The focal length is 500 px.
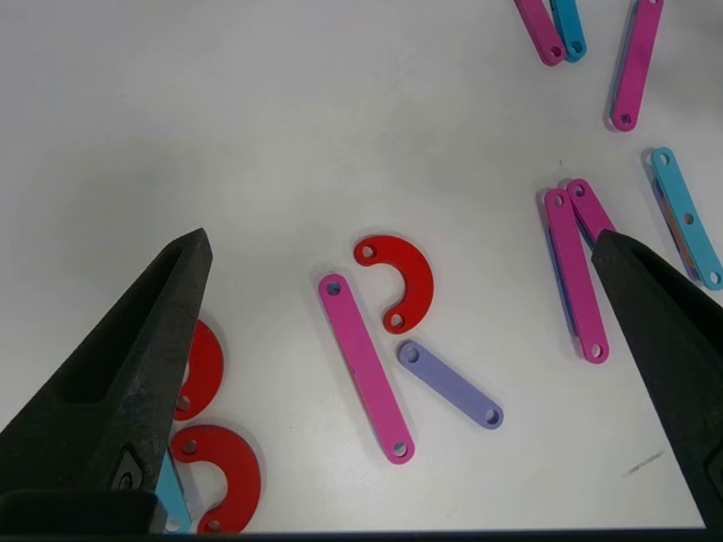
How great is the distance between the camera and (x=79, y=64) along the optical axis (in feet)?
1.06

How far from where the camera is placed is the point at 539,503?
342 millimetres

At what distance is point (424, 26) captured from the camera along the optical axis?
370mm

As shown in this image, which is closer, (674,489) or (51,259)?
(51,259)

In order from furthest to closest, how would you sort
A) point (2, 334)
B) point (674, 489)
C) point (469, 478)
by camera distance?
point (674, 489)
point (469, 478)
point (2, 334)

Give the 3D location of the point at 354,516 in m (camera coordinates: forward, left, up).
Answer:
(0.319, 0.005, -0.158)

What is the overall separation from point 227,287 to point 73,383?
9.67 inches

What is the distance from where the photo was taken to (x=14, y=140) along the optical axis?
310mm

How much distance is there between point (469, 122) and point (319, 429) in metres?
0.24

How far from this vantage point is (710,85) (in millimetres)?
412

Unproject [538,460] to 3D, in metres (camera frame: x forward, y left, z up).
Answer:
(0.346, -0.125, -0.133)

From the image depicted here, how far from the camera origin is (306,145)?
0.34 meters

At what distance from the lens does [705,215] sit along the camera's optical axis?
1.295 ft

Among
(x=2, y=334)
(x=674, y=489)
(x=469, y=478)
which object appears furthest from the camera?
(x=674, y=489)

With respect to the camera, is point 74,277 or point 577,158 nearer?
point 74,277

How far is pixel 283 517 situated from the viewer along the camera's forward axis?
1.020 feet

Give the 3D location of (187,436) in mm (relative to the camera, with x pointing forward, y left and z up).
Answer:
(301, 106, -101)

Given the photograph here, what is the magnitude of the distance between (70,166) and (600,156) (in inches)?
14.97

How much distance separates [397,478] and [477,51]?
1.038 ft

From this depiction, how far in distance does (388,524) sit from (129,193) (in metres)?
0.27

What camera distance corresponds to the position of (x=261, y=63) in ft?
1.13

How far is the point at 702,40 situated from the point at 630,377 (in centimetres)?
29.7
